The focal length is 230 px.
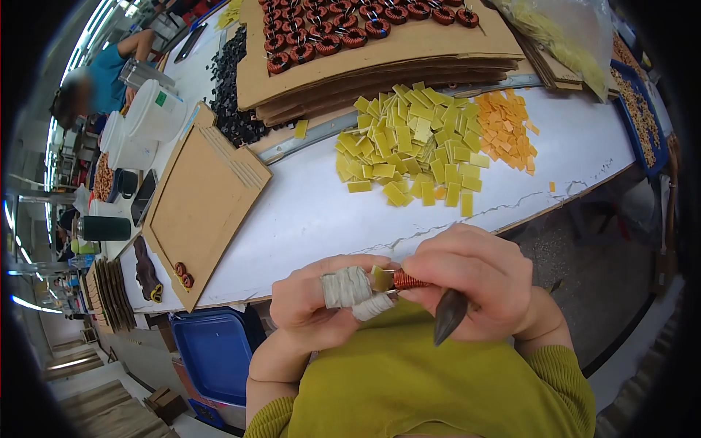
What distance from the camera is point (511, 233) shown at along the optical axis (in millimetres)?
714

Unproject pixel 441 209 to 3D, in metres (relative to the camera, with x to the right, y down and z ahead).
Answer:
(0.112, -0.014, 0.255)

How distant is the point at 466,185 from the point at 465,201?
0.064 feet

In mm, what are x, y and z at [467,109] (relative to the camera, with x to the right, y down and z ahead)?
(156, -148, 238)

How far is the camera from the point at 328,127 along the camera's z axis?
279mm

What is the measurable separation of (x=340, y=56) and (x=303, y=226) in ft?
0.71

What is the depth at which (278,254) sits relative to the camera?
305 millimetres

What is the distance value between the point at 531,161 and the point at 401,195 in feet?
0.65

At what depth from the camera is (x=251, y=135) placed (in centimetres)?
29.4

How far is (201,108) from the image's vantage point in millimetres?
303

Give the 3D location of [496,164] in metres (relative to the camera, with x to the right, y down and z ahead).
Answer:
(0.190, -0.073, 0.238)

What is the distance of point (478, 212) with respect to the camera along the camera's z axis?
244mm

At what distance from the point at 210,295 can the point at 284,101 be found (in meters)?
0.34

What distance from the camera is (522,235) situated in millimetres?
705

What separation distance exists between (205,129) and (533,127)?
0.52 meters

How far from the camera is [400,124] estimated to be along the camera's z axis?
22.8cm

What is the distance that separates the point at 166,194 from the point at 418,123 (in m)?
0.47

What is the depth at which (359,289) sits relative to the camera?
12.3cm
